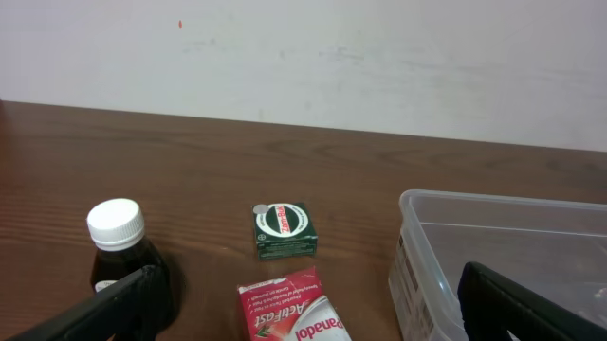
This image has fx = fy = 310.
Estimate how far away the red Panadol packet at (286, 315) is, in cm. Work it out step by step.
Real span: about 6.5 cm
Edge pixels: (247, 325), (330, 304)
Span in the image = sqrt((330 - 247)^2 + (325 - 304)^2) = 86 px
Depth = focal length * real span / span in the image = 310 * 6.5 / 86 = 23.4 cm
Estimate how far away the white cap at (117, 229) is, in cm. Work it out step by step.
Real span: about 3.4 cm
Edge pixels: (108, 200), (124, 249)
Span in the image = sqrt((124 - 108)^2 + (249 - 200)^2) = 52 px
Depth = focal length * real span / span in the image = 310 * 3.4 / 52 = 20.3 cm
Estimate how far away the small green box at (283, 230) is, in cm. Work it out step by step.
Real span: about 6.2 cm
Edge pixels: (254, 232), (313, 228)
Span in the image = sqrt((313 - 254)^2 + (232 - 228)^2) = 59 px
Depth = focal length * real span / span in the image = 310 * 6.2 / 59 = 32.6 cm
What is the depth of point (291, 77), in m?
0.568
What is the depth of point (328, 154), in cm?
52.9
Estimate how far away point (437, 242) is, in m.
0.303
